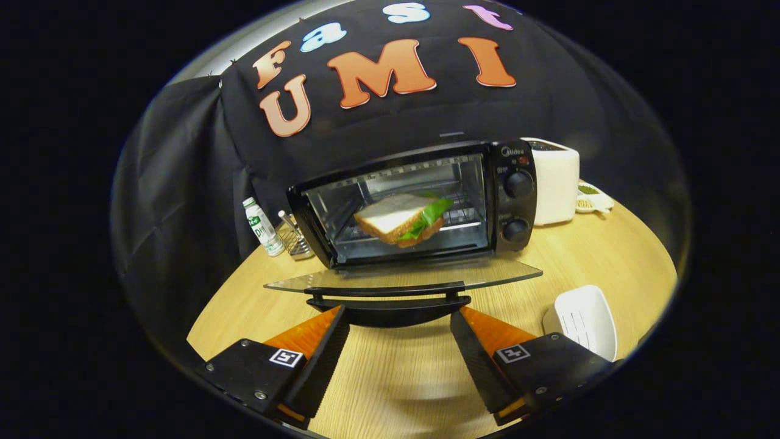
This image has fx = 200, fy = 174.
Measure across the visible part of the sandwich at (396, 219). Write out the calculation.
Physical span ≈ 12.9 cm
Edges: (354, 218), (443, 222)
Span in the image = sqrt((443 - 354)^2 + (222 - 218)^2) = 89 px
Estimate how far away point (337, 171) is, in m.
0.229
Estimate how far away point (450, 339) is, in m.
0.191
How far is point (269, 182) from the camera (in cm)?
78.9
